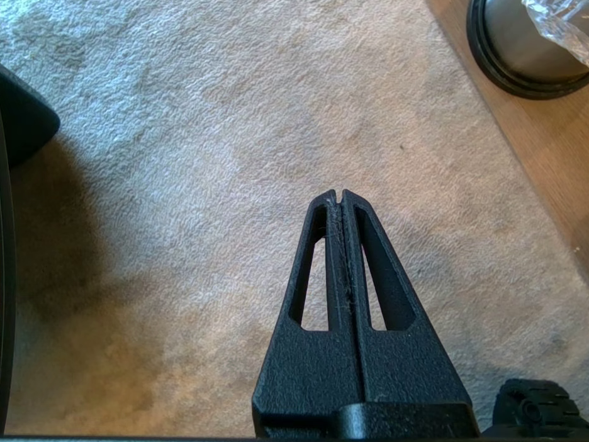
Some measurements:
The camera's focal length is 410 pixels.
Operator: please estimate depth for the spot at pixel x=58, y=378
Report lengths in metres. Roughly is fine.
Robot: 0.65
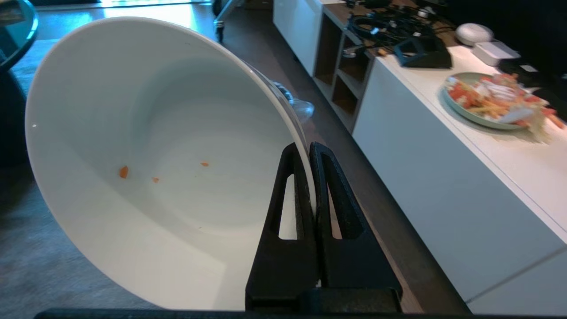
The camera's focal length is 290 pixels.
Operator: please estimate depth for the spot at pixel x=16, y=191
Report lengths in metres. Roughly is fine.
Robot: 0.92
